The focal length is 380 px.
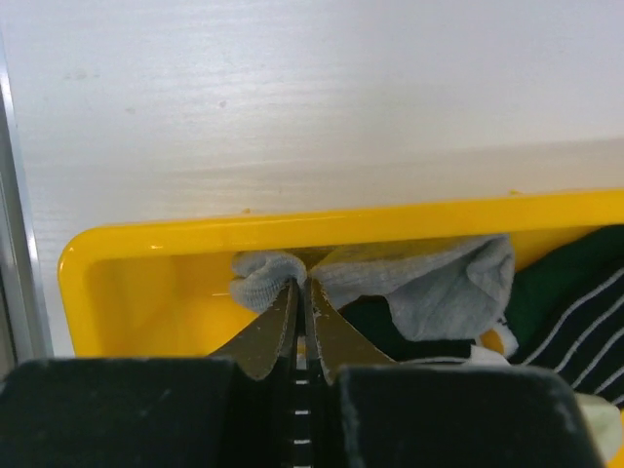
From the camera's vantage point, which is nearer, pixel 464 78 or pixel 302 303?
pixel 302 303

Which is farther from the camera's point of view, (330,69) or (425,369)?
(330,69)

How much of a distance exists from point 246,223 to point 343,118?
8.4 centimetres

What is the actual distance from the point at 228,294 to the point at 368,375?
17.4 centimetres

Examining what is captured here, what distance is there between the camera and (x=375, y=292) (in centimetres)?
16.7

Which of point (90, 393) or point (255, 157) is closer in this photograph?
point (90, 393)

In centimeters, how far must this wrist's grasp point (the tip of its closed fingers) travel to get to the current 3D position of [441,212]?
5.9

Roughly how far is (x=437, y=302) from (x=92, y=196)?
179 mm

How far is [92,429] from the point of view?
30 millimetres

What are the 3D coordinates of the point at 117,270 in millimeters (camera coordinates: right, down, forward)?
(-78, 13, 152)

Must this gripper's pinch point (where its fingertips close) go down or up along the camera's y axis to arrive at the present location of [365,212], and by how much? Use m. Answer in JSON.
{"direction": "up", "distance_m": 0.029}

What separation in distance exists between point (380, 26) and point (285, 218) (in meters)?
0.109

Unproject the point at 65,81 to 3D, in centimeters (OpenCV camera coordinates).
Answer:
(-11.9, -7.5, 18.2)

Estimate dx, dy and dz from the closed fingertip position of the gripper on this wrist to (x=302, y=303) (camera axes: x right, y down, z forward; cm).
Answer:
(0.1, 0.0, -3.2)

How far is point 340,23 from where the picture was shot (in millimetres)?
175

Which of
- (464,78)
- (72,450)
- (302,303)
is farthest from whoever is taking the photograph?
(464,78)

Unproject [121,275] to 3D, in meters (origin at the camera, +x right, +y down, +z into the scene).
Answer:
(-0.077, 0.016, 0.154)

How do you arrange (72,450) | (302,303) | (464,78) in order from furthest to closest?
(464,78)
(302,303)
(72,450)

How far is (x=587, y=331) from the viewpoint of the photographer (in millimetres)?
189

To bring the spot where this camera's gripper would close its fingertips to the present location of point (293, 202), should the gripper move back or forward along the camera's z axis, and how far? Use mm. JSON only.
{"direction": "forward", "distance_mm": 44}

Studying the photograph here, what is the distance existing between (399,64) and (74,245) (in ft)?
0.513

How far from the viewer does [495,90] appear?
17.9 centimetres

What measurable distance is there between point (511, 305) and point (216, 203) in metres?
0.155

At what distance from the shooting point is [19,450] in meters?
0.029

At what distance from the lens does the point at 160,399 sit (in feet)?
0.104

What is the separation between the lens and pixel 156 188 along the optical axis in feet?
0.632

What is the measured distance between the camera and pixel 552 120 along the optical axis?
0.181 meters
